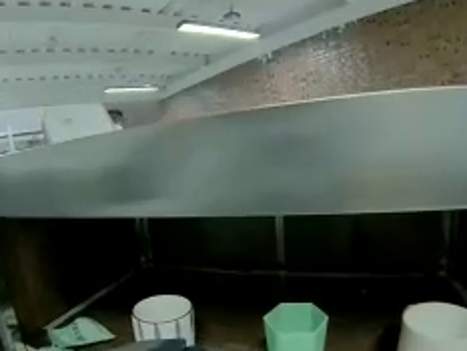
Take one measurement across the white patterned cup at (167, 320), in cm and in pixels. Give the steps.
Actual span ≈ 7.2 cm
Opposite edges: (133, 320), (193, 320)
Apparent span = 193 − 133 = 60 px
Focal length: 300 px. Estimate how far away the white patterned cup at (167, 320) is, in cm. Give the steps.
Depth = focal length × actual span / apparent span = 300 × 7.2 / 60 = 36.0 cm
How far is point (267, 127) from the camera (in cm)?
20.4
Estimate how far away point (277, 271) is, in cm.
66.8
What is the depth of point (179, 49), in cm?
500.5
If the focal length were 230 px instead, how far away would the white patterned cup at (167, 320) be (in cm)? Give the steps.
Depth = focal length × actual span / apparent span = 230 × 7.2 / 60 = 27.6 cm
